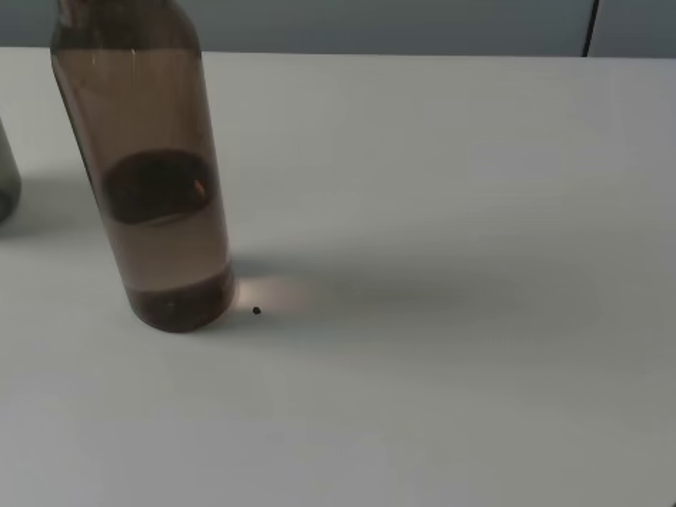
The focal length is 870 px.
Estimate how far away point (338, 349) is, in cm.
47.2
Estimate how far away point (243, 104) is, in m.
0.623
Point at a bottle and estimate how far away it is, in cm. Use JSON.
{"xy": [125, 52], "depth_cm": 34.5}
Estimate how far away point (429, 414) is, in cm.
44.2
